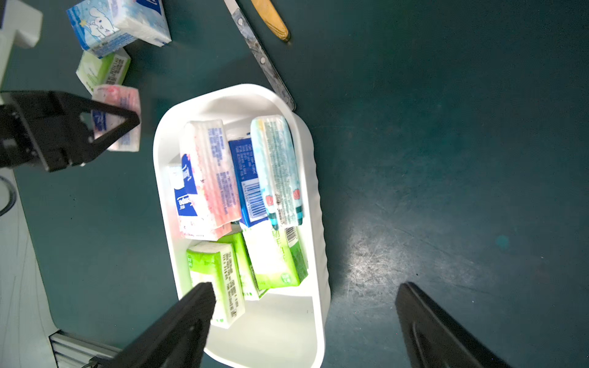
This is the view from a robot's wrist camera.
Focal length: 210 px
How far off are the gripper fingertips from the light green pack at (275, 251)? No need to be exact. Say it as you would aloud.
One hundred twenty-one millimetres.
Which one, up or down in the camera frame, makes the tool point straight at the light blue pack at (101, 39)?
Up.
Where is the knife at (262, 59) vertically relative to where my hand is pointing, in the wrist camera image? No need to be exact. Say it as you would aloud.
Up by ninety-eight millimetres.
